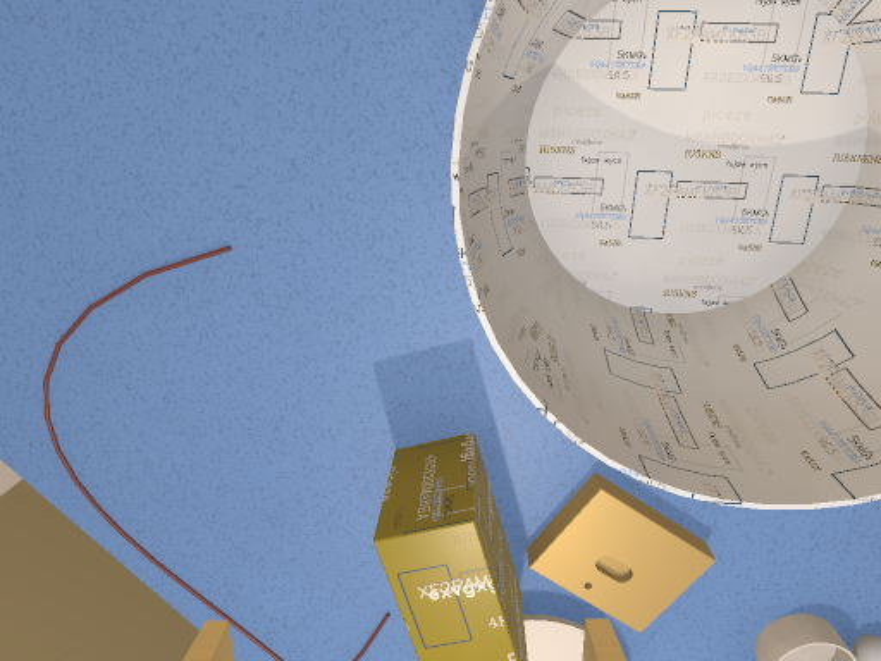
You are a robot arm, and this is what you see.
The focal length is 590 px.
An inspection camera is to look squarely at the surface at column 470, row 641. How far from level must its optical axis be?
roughly 90 degrees
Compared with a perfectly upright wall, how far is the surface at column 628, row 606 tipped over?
roughly 90 degrees
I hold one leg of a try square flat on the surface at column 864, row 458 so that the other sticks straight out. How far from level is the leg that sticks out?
roughly 5 degrees
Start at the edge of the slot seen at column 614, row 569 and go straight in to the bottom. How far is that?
roughly 0.6 centimetres
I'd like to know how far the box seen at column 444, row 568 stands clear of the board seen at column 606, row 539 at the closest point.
roughly 1.2 centimetres
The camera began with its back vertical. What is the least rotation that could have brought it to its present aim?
roughly 71 degrees
